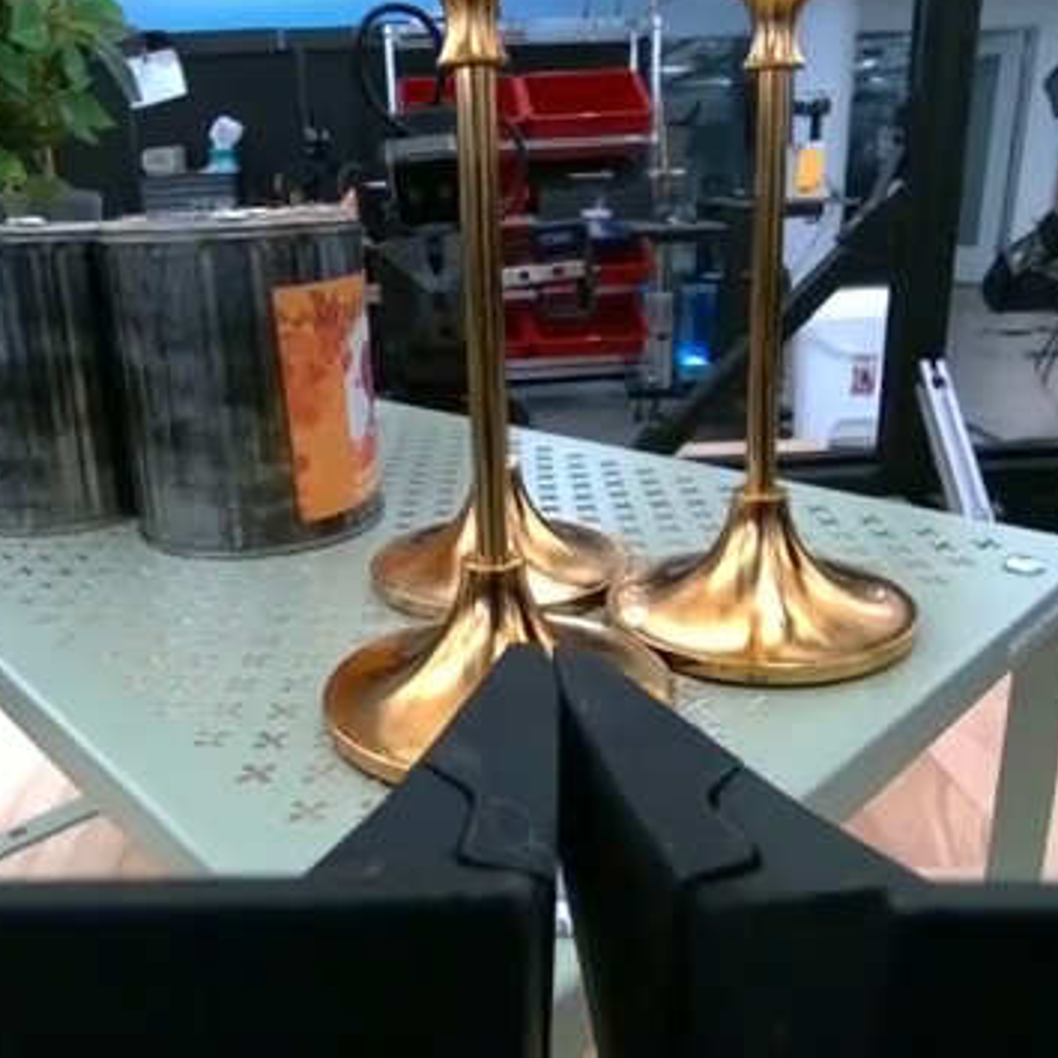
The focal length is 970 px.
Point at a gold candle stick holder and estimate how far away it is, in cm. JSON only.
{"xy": [760, 614], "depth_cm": 19.8}
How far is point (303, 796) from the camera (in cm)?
16.1
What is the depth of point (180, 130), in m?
4.944
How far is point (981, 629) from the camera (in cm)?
21.0
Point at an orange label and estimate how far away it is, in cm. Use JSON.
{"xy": [321, 309], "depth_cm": 26.4}
